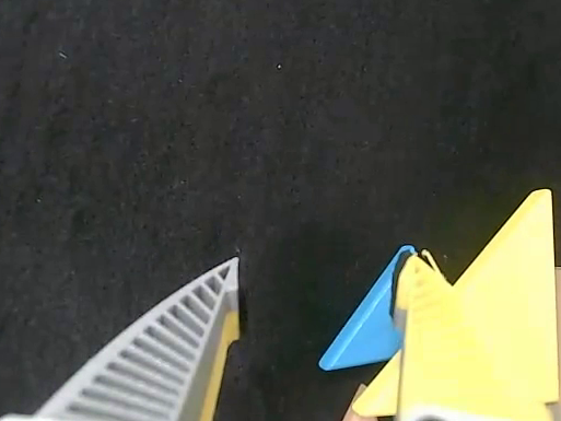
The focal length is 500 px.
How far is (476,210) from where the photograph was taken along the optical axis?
166 millimetres

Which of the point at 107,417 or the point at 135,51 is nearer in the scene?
the point at 107,417

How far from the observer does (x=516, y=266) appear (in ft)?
0.509

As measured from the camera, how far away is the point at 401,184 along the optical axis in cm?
16.4

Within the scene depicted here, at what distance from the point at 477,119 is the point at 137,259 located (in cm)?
12.0

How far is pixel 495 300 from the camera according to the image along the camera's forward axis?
15.3cm

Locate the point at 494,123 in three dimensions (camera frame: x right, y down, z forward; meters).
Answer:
(0.072, -0.030, 0.169)

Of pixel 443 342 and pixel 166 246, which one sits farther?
pixel 166 246

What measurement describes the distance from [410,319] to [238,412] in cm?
7.1

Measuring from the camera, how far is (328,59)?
6.51 inches

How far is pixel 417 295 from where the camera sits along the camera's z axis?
116mm

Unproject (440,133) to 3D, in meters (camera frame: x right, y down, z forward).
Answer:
(0.053, -0.026, 0.167)

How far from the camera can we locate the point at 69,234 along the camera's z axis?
152 millimetres

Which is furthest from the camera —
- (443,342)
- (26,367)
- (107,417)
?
(26,367)

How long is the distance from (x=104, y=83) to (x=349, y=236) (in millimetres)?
92

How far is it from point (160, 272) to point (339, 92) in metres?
0.082

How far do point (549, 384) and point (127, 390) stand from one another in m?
0.133

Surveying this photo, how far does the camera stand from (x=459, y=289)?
0.504ft

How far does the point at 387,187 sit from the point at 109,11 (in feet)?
0.351

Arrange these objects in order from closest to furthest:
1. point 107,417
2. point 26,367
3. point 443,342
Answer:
point 107,417
point 443,342
point 26,367

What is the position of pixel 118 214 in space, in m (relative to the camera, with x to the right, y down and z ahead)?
(-0.050, 0.001, 0.154)

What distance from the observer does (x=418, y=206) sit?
164 mm
